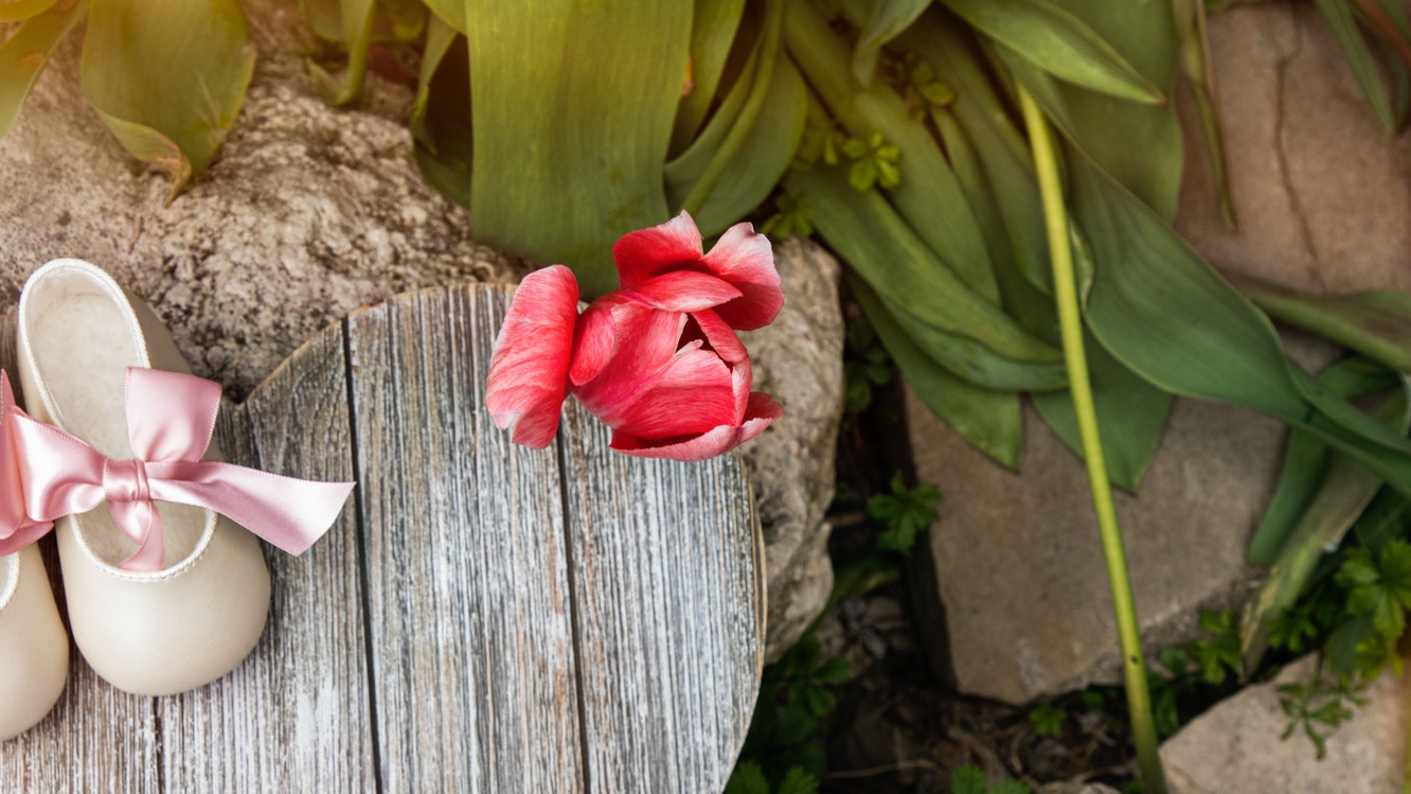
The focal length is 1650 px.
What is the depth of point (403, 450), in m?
0.415
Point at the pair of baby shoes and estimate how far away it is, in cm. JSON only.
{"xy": [25, 483], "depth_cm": 37.0}
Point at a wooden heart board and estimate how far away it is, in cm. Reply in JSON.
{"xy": [302, 776], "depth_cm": 40.6}
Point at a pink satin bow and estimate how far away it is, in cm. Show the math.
Location: (165, 473)
Edges: (19, 445), (340, 501)
Size in the image = sqrt((340 - 19)**2 + (501 - 445)**2) = 326 px
Real size ~ 7.4 cm
Distance = focal length * real size / size in the image = 1650 * 7.4 / 326 = 37.5 cm
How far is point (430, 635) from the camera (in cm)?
41.2
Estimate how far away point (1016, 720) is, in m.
0.592
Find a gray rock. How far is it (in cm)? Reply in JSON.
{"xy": [112, 213], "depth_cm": 46.0}
